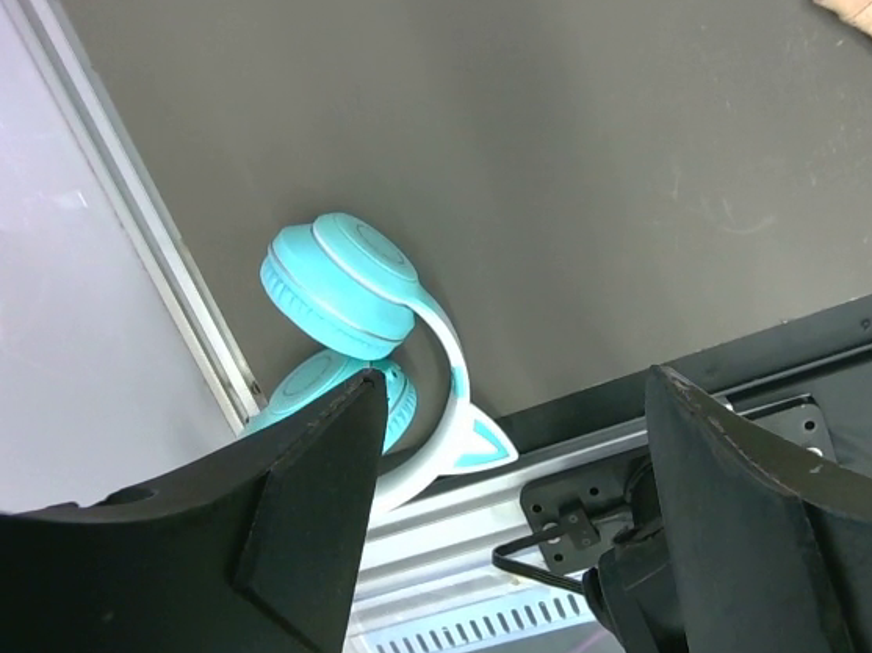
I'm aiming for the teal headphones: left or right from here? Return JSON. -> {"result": "left"}
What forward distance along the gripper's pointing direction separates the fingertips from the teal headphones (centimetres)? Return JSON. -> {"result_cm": 12.7}
